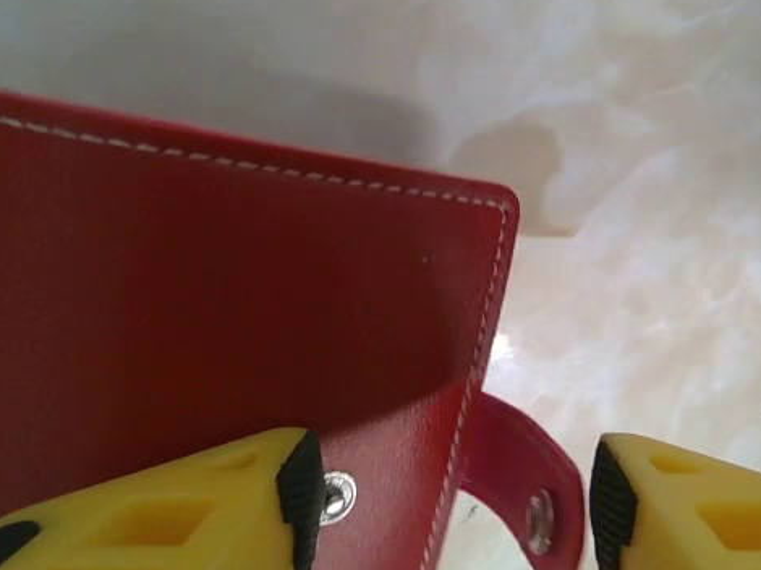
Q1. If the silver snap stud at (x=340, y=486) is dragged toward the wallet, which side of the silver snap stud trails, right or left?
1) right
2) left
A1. 1

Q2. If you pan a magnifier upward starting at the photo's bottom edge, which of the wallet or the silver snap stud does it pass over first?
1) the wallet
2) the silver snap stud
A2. 2

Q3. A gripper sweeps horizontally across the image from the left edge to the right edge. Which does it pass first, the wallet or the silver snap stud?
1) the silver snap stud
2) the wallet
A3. 2

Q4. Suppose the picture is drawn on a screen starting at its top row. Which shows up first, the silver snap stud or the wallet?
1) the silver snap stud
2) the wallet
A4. 2

